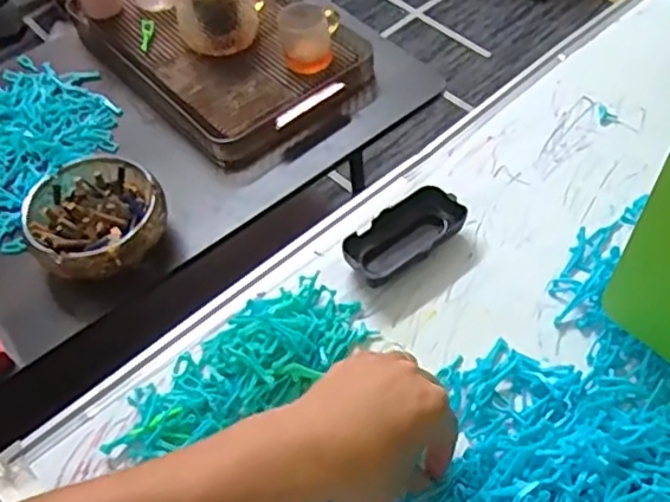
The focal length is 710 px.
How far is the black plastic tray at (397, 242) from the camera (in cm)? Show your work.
Edges: (353, 270), (454, 195)
Physical span ≈ 10.6 cm
Apparent span = √((454 − 353)² + (270 − 195)²) = 126 px
Distance = focal length × physical span ÷ apparent span = 710 × 10.6 ÷ 126 = 59.7 cm
